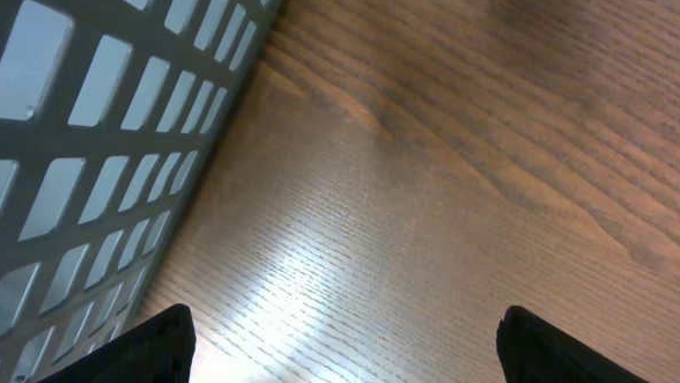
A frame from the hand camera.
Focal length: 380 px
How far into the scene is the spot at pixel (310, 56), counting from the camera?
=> 9.4 in
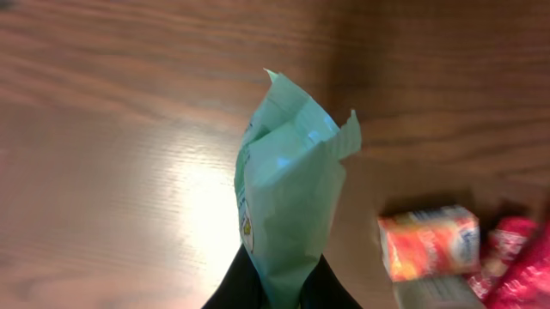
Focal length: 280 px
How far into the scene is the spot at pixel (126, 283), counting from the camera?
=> 12.1 in
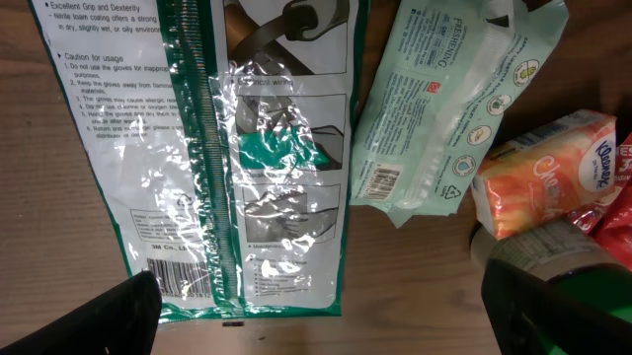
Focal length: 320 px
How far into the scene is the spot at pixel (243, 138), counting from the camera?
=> 5.9 in
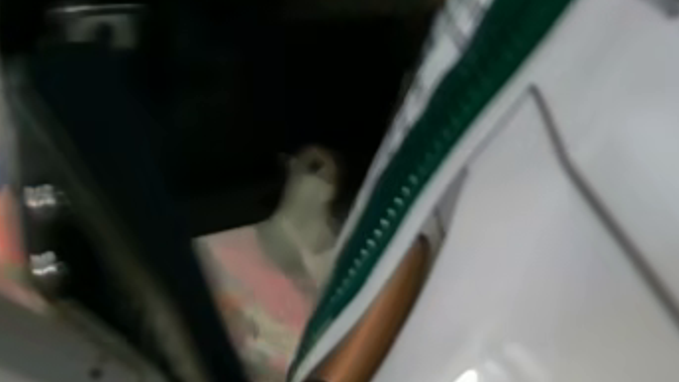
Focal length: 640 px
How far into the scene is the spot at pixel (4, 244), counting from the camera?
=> 40.9 in
